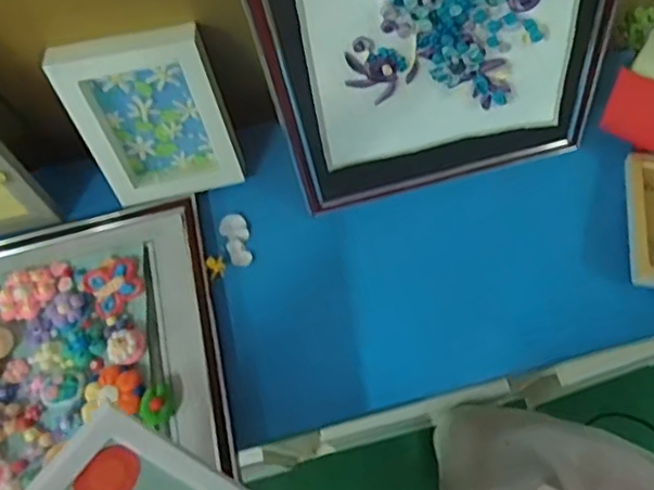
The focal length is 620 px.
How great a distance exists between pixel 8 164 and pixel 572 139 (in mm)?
571

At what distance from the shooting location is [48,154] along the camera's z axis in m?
0.708

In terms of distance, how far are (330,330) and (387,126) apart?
0.226m

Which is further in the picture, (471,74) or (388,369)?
(388,369)

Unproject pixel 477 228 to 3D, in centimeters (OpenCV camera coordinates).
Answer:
(17.6, -2.1, 69.9)

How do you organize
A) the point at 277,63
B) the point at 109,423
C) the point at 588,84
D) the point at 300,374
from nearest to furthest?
the point at 109,423 → the point at 277,63 → the point at 588,84 → the point at 300,374

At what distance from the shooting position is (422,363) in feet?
2.199

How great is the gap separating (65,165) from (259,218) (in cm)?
21.7

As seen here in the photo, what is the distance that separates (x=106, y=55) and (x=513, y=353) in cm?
50.5

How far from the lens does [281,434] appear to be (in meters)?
0.632

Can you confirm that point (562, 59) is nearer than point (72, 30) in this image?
Yes

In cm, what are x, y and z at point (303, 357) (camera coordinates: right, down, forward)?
(-1.8, 10.9, 66.1)

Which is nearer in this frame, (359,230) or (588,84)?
(588,84)

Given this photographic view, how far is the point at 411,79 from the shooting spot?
0.535m

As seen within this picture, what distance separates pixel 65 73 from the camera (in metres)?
0.587

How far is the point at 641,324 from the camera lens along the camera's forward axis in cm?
61.4

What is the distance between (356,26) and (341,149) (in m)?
0.141

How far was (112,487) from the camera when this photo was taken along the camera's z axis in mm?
452

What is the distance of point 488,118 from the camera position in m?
0.585

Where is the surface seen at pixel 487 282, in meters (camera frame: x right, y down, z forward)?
(0.183, 0.040, 0.687)

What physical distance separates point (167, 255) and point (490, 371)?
0.356 meters

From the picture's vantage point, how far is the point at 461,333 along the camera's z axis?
67.8 centimetres

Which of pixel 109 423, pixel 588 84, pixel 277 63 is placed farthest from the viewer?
pixel 588 84
